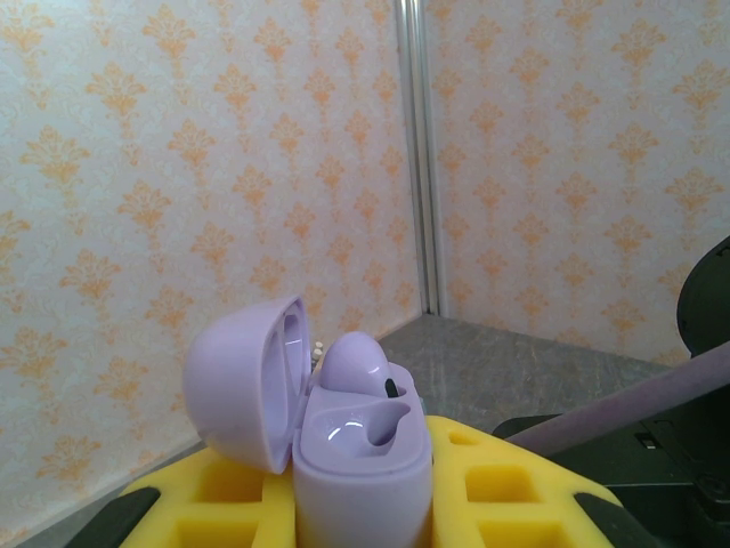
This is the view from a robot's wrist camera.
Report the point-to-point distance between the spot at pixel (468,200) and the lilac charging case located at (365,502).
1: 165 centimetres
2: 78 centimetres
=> 2
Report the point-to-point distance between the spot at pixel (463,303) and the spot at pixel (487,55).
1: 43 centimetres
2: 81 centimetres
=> 1
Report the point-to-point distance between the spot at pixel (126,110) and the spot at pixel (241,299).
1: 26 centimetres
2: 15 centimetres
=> 1
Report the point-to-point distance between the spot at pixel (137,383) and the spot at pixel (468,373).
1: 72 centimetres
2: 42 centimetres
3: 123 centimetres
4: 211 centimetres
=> 2
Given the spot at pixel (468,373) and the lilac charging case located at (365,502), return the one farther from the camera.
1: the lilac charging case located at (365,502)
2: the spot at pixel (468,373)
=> 2
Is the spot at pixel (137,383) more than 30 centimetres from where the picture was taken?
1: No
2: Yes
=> 2
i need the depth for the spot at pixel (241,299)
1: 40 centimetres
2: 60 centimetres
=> 2
